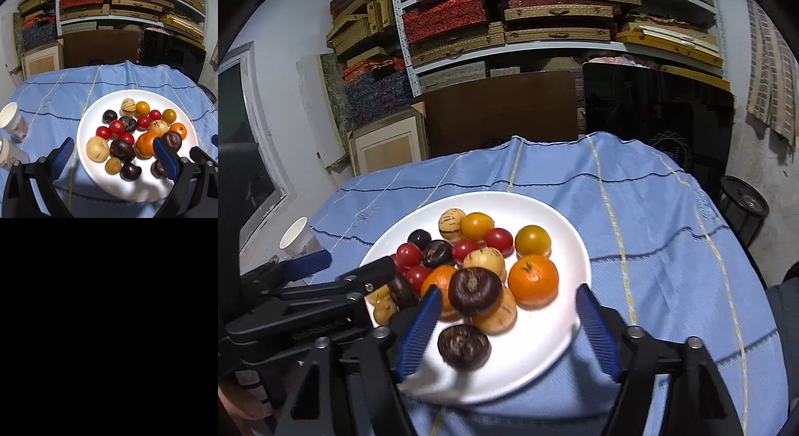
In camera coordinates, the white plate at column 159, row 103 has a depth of 25.2 cm.
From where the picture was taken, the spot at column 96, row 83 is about 35.1 cm away.
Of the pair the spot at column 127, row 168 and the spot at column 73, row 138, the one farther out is the spot at column 73, row 138.
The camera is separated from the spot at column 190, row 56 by 86.1 cm.
